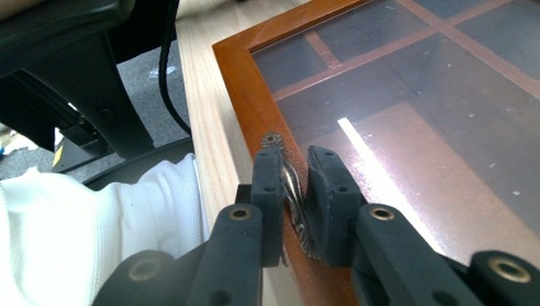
Which sits in front relative to the camera, pixel [367, 221] or pixel [299, 21]? Pixel [367, 221]
How much farther off is pixel [134, 193] than the white sleeve seen at [96, 217]? 4.3 centimetres
Depth-wise, how much farther is pixel [167, 139] than pixel [94, 272]? 101.8 centimetres
How far back from the lens is pixel [130, 126]? 43.8 centimetres
Camera distance of pixel [367, 214]? 6.9 centimetres
Checking: how far is pixel [130, 126] from the white sleeve seen at [96, 217]? 21.2 centimetres
